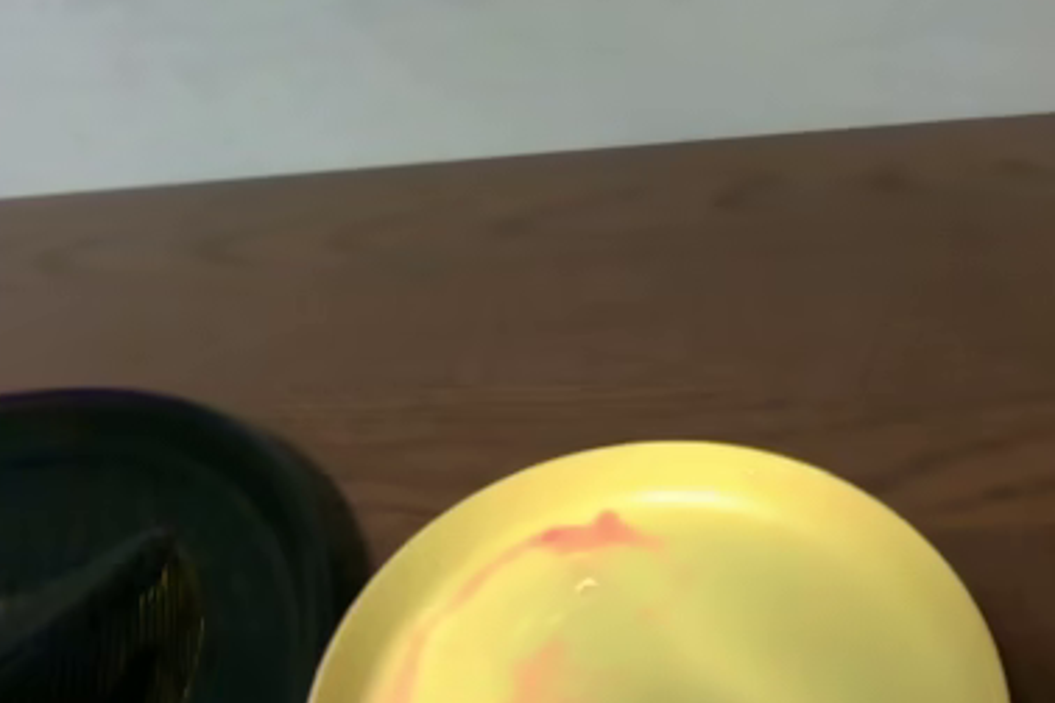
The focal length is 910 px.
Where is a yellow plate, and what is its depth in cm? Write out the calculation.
Location: (671, 606)
Edges: (355, 603), (972, 603)
Size in pixels = 972 − 355 = 617 px
Real size ≈ 18.3 cm
Distance from the camera = focal length × real size ÷ size in pixels = 910 × 18.3 ÷ 617 = 27.0 cm
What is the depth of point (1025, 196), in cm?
51.9
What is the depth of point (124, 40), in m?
0.60
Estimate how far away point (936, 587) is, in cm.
26.3
